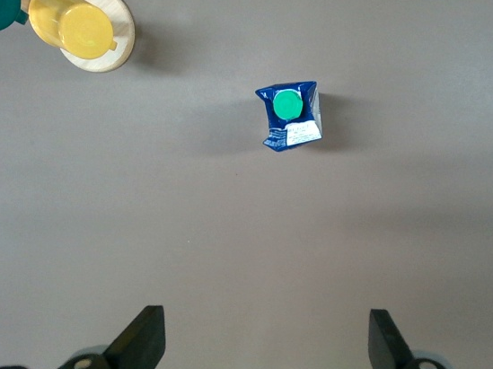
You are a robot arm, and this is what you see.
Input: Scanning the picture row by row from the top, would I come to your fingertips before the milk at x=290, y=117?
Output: No.
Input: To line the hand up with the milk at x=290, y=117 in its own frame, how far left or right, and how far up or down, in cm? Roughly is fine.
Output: The gripper should go 1cm to the right and 13cm up.
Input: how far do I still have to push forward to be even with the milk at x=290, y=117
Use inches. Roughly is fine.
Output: The milk at x=290, y=117: 9in.
